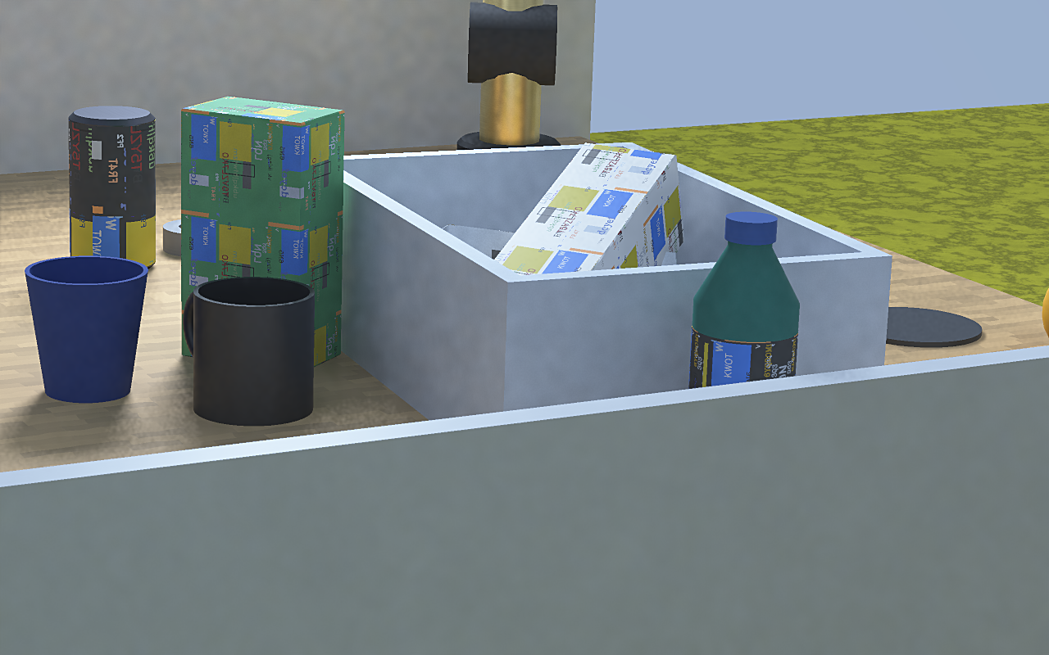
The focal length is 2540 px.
[request] Is the gap between the camera and the can at (112, 183) smaller than 0.92 metres?
[reply] Nope
[request] Estimate the true distance between the can at (112, 183) and the spot at (672, 163). In meters, please.
[reply] 0.46 metres
[request] Depth comparison between the cup at (87, 324) and the coaster at (929, 328): which is farther?
[reply] The coaster
[request] How far is it from the spot at (407, 146) over to the cup at (87, 324) (meters)?
[reply] 0.92 metres
[request] Compute the depth of the mug at (252, 350) in camera coordinates. In meters, please.
[reply] 1.58 metres
[request] How far into the scene is the spot at (407, 146), counting from the camera (meters)?
[reply] 2.50 metres
